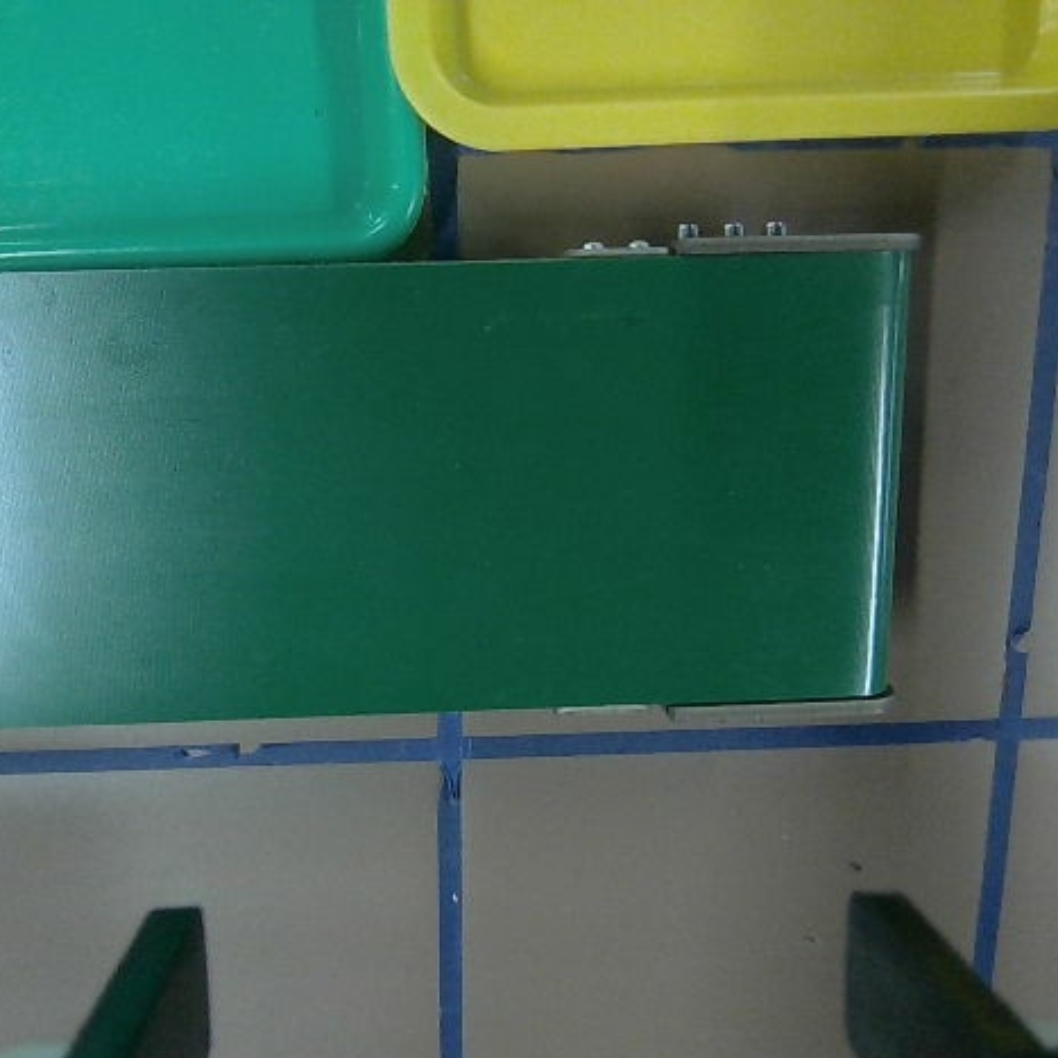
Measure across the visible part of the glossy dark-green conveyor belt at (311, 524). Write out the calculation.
Actual size ≈ 14.6 cm
Edges: (303, 268), (317, 712)
Size in the image = sqrt((317 - 303)^2 + (712 - 268)^2) = 444 px
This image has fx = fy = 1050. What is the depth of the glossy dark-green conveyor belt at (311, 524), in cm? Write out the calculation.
Distance from the camera = focal length * actual size / size in the image = 1050 * 14.6 / 444 = 34.5 cm
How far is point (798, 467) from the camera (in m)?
0.348
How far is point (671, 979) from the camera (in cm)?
46.7
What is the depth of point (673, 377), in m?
0.340
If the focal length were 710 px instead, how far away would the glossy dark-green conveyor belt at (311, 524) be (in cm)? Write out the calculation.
Distance from the camera = focal length * actual size / size in the image = 710 * 14.6 / 444 = 23.3 cm
